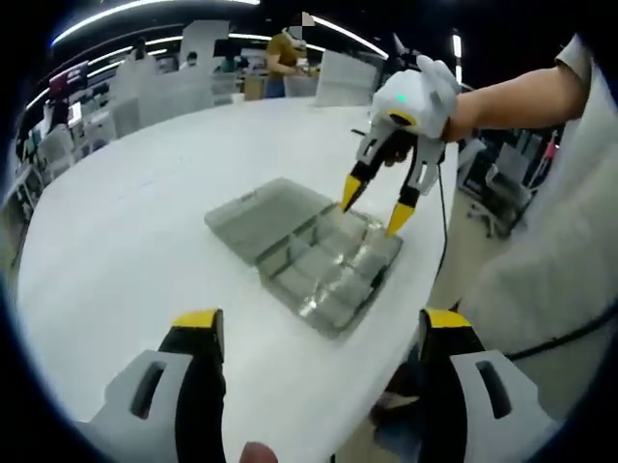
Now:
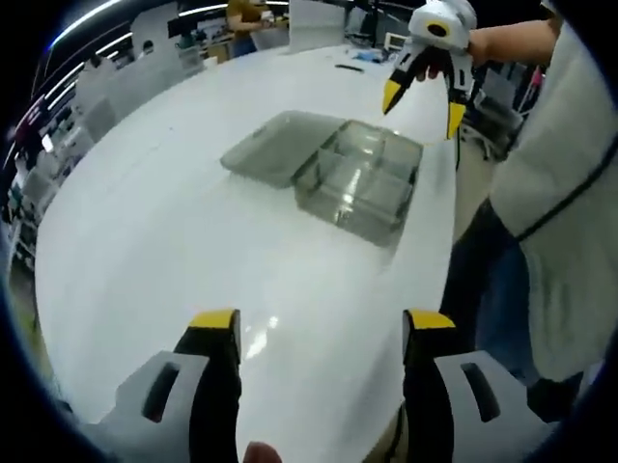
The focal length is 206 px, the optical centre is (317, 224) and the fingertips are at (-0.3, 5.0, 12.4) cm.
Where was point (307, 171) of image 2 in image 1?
[275, 254]
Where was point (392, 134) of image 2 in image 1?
[374, 225]
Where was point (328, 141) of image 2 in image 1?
[306, 224]
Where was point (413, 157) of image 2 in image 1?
[391, 250]
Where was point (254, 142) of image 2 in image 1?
[240, 206]
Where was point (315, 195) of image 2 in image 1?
[272, 283]
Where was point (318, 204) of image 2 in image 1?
[276, 291]
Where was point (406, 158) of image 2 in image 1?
[383, 251]
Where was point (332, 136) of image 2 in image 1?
[311, 219]
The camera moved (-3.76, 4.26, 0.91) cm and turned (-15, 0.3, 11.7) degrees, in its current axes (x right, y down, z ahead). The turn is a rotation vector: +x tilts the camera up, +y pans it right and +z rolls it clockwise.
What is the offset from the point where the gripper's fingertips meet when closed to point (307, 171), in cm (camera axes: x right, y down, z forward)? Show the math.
Same point in image 1: (275, 254)
Lens distortion: too large to triangulate
Depth ≈ 22.6 cm
Right of the camera ≈ -1.2 cm
Down from the camera ≈ -6.0 cm
From the fingertips = (right, down, depth) - fingertips = (-1.2, -6.0, 22.6) - (-0.3, 5.0, 12.4) = (-0.9, -11.0, 10.2) cm
Between the fingers? no
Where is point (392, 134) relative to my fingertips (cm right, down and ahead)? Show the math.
Same point in image 1: (374, 225)
Lens distortion: too large to triangulate
Depth ≈ 26.3 cm
Right of the camera ≈ 10.8 cm
Down from the camera ≈ -13.1 cm
From the fingertips = (right, down, depth) - fingertips = (10.8, -13.1, 26.3) - (-0.3, 5.0, 12.4) = (11.1, -18.1, 13.9) cm
Between the fingers? no
